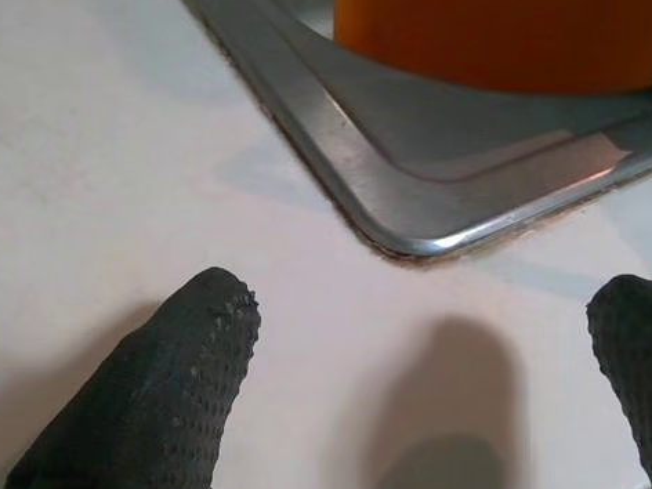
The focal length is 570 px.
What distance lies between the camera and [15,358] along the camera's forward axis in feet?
0.402

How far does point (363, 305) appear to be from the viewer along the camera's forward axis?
0.436ft

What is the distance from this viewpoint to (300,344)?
126mm

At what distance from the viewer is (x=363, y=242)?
14.4 centimetres

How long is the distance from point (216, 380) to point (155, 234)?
72 mm

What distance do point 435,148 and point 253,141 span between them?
54mm

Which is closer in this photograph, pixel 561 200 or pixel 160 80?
pixel 561 200

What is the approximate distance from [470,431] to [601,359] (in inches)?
1.31

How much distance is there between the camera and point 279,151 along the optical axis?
166mm

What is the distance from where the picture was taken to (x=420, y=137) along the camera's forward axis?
16.7 centimetres

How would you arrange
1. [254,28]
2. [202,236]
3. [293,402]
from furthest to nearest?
1. [254,28]
2. [202,236]
3. [293,402]

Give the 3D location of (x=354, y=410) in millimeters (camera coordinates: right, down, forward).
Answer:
(6, 36, 117)

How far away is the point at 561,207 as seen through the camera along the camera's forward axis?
154 mm

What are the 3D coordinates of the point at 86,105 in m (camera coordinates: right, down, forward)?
(-0.075, -0.043, 0.179)

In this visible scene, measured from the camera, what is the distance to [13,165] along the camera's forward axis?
6.33 inches

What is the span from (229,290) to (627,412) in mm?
68

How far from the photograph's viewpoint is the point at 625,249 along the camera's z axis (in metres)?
0.148

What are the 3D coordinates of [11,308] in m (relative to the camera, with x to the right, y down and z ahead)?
(-0.072, 0.015, 0.130)

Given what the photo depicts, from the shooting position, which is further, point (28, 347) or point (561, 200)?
point (561, 200)

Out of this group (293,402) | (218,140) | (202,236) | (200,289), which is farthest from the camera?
(218,140)

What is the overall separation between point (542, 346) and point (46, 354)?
0.112 meters

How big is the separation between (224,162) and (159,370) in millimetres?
102

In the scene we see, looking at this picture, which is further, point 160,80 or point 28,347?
point 160,80
